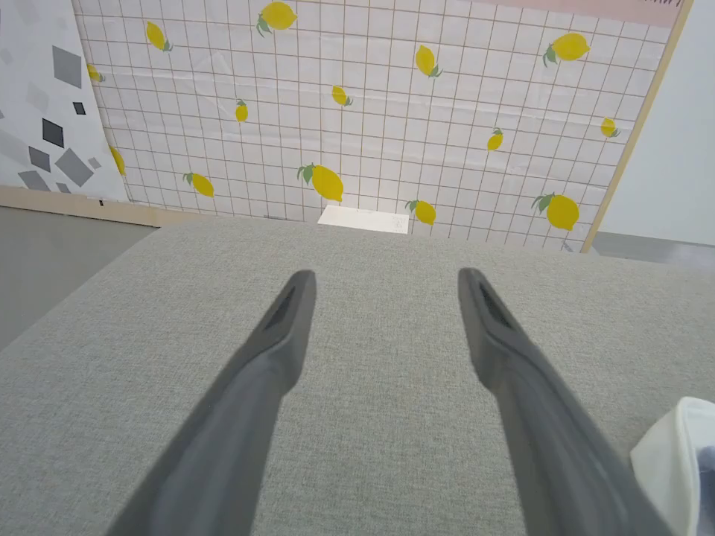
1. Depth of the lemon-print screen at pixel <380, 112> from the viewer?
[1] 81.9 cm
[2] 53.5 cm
1
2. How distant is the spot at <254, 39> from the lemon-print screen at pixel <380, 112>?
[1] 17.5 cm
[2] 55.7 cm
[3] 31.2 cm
3
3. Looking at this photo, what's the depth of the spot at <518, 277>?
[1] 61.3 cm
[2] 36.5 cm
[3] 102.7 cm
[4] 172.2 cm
2
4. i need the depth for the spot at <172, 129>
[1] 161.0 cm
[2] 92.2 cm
2
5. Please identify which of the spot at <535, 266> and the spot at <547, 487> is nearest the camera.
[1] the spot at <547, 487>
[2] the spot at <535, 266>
1
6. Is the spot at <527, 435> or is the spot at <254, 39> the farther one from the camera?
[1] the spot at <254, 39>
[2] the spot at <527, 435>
1
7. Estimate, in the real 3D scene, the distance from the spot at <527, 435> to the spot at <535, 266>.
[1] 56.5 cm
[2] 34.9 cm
2
